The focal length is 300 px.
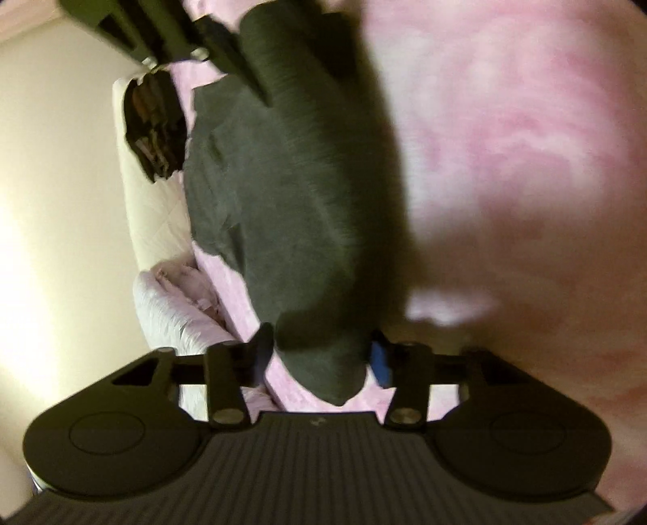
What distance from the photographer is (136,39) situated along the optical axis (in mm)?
124

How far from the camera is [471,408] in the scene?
2.22 inches

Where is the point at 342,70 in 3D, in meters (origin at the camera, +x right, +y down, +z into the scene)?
(0.011, -0.084, 0.112)

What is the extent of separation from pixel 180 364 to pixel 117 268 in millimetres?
1390

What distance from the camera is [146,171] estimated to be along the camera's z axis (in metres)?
0.850

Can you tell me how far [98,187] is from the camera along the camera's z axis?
983 millimetres

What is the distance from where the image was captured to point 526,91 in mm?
60

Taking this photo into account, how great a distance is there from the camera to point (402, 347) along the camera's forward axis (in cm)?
9.8

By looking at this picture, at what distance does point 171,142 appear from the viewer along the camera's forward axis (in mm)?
772

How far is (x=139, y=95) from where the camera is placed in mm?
697

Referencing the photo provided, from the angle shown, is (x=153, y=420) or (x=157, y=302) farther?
(x=157, y=302)

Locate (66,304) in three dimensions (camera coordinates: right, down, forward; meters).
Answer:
(-1.224, 0.207, 1.067)

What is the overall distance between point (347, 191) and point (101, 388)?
4.04 inches

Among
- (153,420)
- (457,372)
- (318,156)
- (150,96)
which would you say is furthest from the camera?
(150,96)

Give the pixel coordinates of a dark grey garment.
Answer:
[282, 201]

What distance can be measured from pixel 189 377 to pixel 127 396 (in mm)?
27

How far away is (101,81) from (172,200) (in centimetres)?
61.9

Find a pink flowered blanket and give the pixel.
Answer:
(505, 141)

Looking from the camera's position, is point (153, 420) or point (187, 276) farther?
point (187, 276)
